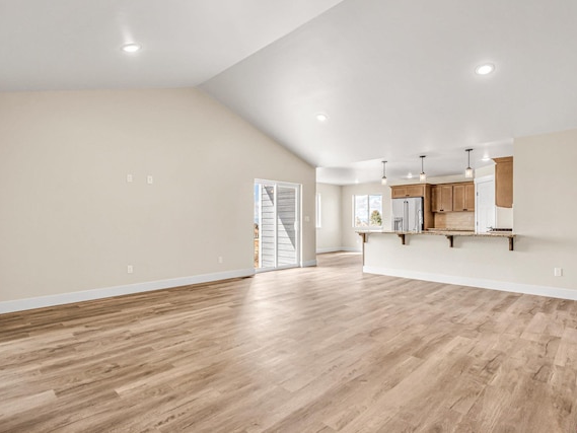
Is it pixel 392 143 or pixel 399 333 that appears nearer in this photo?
pixel 399 333

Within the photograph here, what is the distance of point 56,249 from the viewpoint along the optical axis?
4518 millimetres

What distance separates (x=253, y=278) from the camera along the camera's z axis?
6.50 meters

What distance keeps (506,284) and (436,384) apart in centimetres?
387

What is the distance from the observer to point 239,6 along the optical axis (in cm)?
298

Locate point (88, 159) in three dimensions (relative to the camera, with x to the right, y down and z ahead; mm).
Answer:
(-2809, -798, 4798)

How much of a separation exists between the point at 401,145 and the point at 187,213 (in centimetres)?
398

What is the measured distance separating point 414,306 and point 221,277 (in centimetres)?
343

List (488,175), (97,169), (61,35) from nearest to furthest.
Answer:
(61,35)
(97,169)
(488,175)

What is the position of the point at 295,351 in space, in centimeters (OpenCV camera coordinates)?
(6, 115, 290)

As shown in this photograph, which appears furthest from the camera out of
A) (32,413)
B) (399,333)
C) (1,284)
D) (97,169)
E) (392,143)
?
(392,143)

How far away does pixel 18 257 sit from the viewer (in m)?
4.25

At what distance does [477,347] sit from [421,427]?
1468 mm

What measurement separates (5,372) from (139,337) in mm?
998

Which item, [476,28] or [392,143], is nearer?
[476,28]

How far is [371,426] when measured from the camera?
185cm

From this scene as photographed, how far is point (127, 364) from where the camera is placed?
2660 mm

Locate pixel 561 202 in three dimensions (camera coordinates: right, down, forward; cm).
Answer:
(389, -20, 483)

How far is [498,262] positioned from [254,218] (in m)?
4.35

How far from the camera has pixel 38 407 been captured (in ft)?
6.82

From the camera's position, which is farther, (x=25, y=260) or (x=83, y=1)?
(x=25, y=260)

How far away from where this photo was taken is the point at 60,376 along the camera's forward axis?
8.11 ft

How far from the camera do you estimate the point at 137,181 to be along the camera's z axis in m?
5.28
